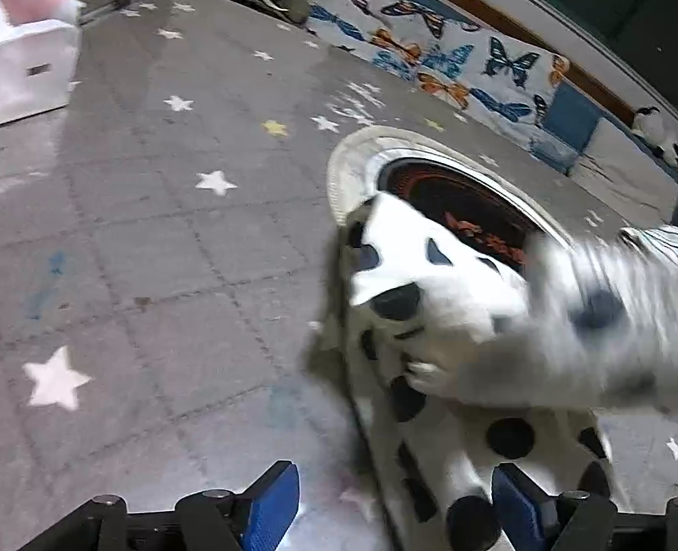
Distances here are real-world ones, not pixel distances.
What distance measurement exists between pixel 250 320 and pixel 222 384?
0.041m

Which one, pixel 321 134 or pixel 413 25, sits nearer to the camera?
pixel 321 134

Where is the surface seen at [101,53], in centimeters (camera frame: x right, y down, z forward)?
(-20.3, -19.3, 36.7)

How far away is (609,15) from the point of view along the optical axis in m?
2.366

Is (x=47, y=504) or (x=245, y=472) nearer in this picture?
(x=47, y=504)

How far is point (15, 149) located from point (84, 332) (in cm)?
14.2

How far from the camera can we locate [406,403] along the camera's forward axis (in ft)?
0.679

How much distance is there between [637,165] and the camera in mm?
1990

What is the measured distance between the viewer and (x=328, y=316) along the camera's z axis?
10.15 inches

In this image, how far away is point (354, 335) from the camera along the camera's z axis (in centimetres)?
23.9

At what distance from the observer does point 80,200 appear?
23.9 cm

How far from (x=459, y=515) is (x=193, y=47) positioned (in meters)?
0.457

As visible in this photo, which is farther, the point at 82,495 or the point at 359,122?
the point at 359,122

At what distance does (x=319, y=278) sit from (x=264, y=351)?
0.216ft

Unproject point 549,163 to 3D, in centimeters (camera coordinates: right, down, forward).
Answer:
(91.5, -52.5, 209.0)

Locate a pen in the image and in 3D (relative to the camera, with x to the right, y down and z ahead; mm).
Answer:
[109, 8], at (-245, -286, 441)

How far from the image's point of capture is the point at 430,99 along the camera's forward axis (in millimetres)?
647

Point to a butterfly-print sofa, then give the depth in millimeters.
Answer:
(447, 59), 1827 millimeters

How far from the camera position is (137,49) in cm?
39.7
